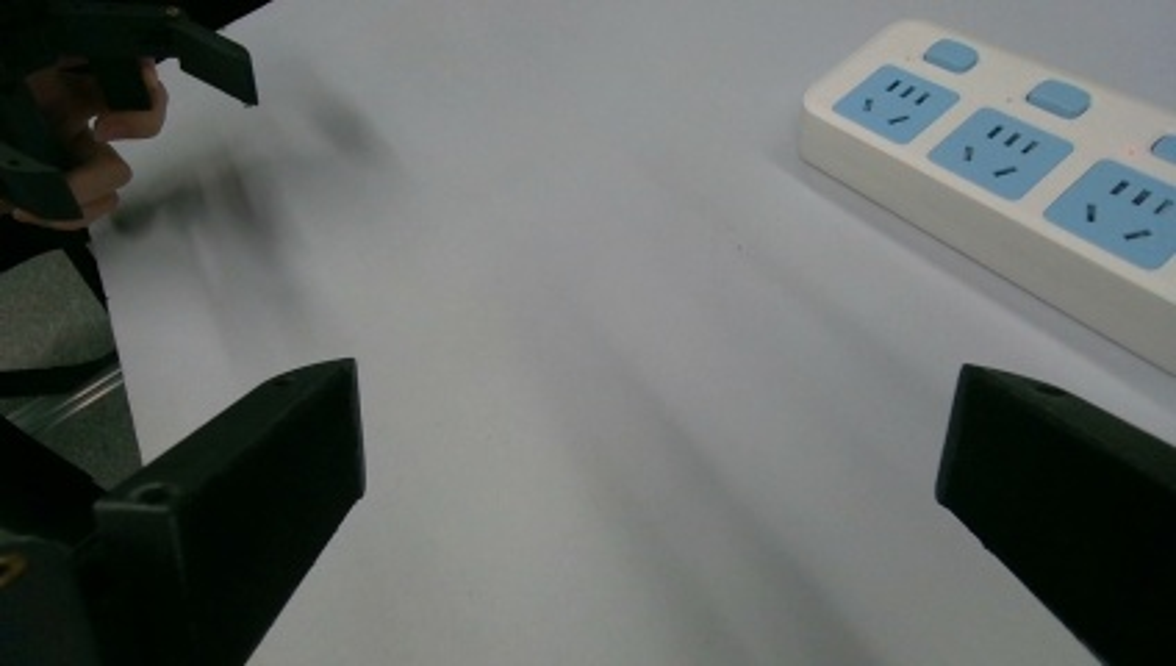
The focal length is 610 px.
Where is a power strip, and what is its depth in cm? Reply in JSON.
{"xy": [1019, 159], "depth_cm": 20.5}
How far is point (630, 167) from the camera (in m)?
0.28
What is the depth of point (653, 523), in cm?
20.1
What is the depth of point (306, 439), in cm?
7.6
